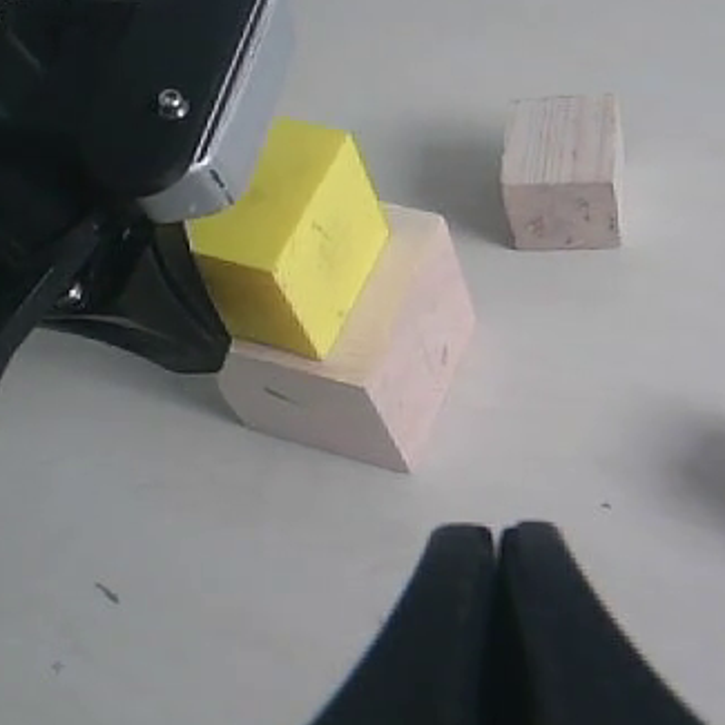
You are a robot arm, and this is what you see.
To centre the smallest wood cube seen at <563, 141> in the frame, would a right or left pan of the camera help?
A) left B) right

B) right

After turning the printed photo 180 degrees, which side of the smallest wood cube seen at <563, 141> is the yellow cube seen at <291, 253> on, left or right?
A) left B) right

B) right

